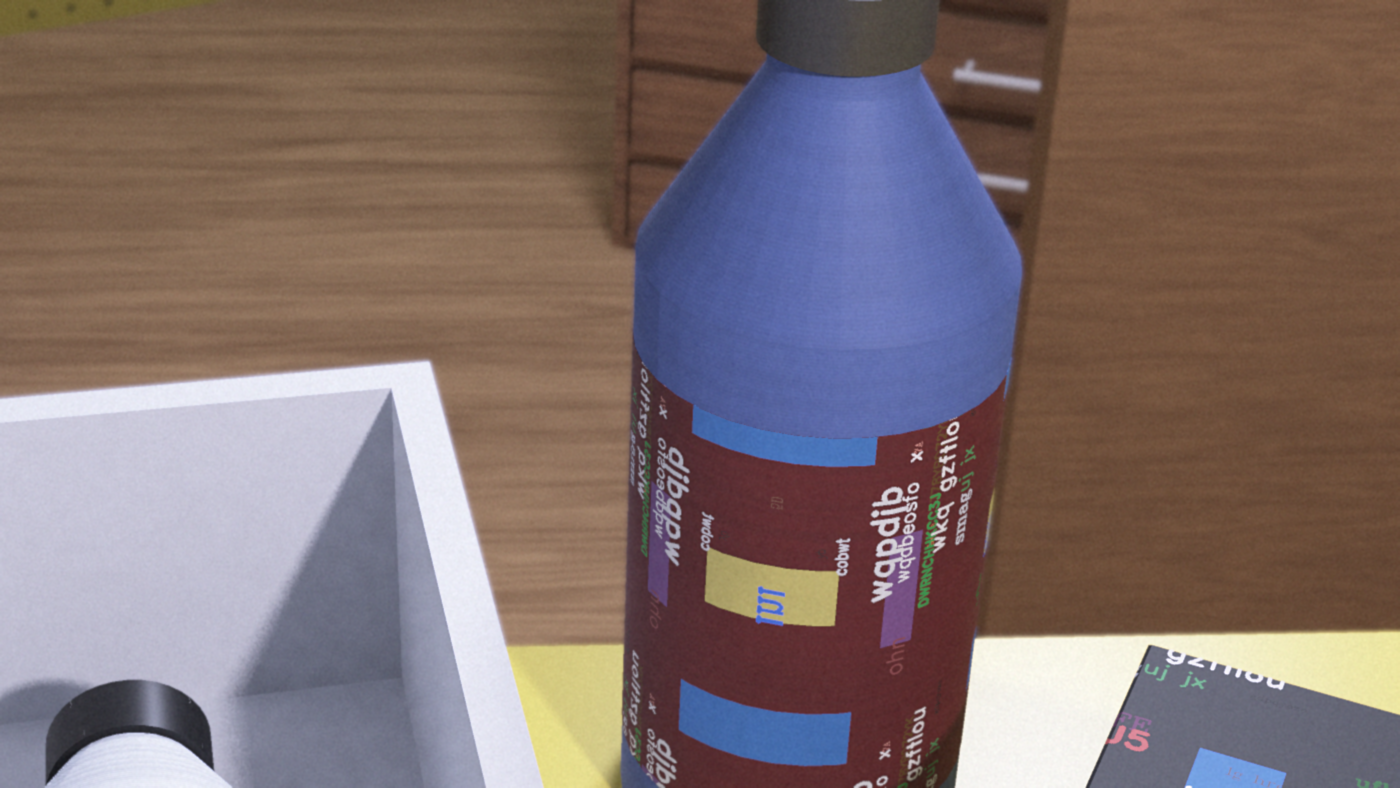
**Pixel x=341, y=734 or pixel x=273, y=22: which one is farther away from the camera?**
My answer is pixel x=273, y=22.

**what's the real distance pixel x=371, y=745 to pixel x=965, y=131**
My estimate is 185.7 cm.

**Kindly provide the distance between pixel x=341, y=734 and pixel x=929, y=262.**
About 16.9 cm, straight-line.

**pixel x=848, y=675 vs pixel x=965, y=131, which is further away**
That would be pixel x=965, y=131.

